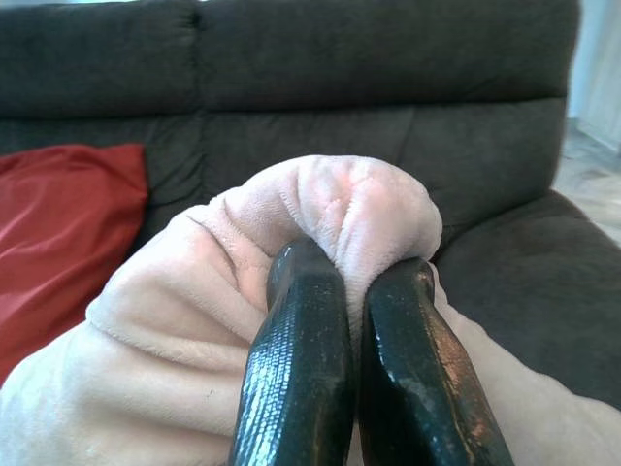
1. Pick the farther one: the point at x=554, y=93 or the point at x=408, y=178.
The point at x=554, y=93 is deeper.
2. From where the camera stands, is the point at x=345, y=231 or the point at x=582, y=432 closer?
The point at x=345, y=231, it seems.
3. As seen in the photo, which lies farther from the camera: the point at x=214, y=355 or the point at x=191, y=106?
The point at x=191, y=106 is more distant.
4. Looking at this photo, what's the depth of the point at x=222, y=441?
Depth: 87 millimeters.
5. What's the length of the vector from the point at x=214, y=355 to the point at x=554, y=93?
About 812 millimeters, straight-line.
